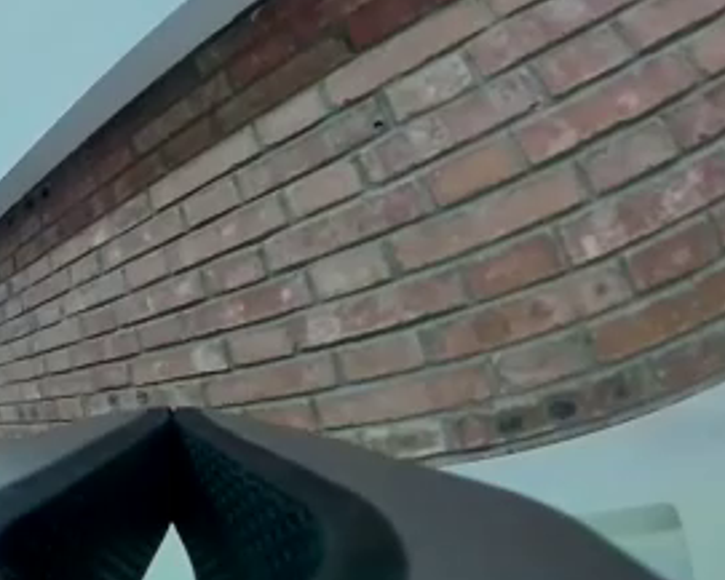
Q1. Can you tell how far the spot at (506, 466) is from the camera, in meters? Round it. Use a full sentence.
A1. The camera is separated from the spot at (506, 466) by 0.50m.

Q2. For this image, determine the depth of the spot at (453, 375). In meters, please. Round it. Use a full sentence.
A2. The distance from the camera to the spot at (453, 375) is 0.53m.

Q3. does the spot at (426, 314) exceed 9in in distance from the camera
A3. Yes

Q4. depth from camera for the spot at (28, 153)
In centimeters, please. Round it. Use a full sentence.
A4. From where the picture was taken, the spot at (28, 153) is about 54cm away.

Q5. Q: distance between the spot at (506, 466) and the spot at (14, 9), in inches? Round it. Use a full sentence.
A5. The 3D distance between the spot at (506, 466) and the spot at (14, 9) comes to 47in.

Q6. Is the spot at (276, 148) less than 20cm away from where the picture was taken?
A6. No

